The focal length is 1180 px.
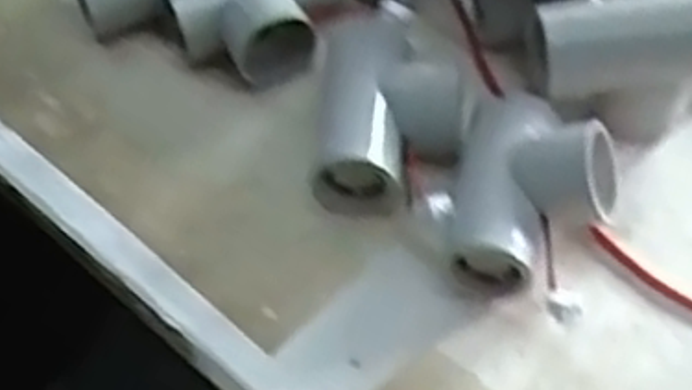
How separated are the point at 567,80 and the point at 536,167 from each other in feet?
0.137

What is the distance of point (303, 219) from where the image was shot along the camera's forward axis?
449 mm

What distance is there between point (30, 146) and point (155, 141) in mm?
50

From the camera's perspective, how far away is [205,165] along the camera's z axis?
0.475 m

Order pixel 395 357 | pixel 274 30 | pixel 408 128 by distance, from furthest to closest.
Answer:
pixel 274 30 → pixel 408 128 → pixel 395 357

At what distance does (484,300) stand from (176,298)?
11.2 centimetres

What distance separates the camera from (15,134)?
48.7cm

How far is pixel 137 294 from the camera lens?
1.423 feet

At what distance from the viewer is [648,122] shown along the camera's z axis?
1.511 feet

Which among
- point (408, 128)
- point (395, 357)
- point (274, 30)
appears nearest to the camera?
point (395, 357)

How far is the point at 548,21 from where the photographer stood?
43.2 centimetres

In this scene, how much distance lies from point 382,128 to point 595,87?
81mm

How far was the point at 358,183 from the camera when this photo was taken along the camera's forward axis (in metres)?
0.443

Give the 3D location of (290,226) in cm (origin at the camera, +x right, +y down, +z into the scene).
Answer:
(-2.1, 1.2, 44.9)

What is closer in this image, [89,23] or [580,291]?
[580,291]

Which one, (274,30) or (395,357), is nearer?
(395,357)

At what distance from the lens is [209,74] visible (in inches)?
20.10

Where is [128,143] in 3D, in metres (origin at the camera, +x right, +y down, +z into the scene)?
(-0.089, -0.021, 0.490)

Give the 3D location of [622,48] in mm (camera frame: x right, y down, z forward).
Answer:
(103, -54, 437)

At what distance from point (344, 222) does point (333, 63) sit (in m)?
0.068

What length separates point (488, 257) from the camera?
1.344 ft

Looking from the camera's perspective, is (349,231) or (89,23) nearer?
(349,231)

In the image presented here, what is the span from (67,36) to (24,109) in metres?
0.049
